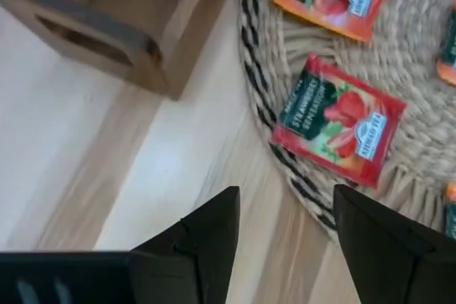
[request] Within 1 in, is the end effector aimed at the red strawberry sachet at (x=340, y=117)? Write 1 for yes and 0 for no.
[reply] 0
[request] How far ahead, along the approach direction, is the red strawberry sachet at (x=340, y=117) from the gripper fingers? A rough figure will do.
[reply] 8 cm
